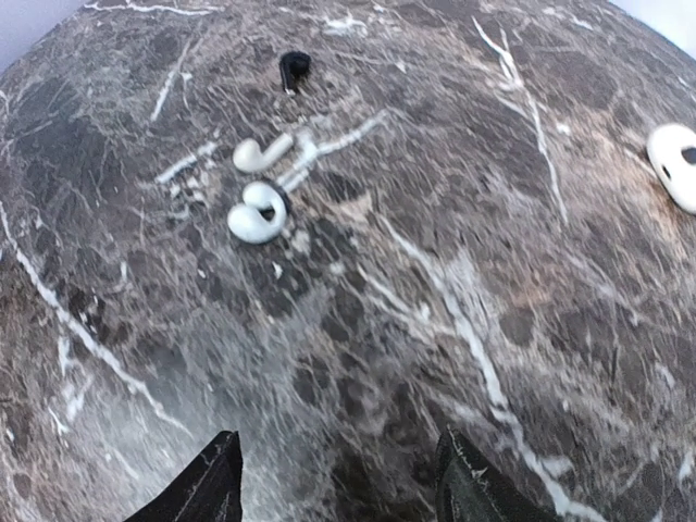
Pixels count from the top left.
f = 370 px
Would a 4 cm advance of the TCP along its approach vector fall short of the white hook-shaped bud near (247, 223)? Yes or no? Yes
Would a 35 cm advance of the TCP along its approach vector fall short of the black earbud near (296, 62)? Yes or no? No
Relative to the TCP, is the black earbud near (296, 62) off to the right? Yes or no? No
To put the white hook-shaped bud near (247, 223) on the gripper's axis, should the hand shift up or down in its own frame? Up
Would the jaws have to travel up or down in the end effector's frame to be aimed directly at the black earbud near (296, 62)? Up
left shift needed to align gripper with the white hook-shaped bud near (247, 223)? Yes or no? Yes
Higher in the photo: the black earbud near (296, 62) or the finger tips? The black earbud near (296, 62)
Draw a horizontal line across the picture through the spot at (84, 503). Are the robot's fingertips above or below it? Above
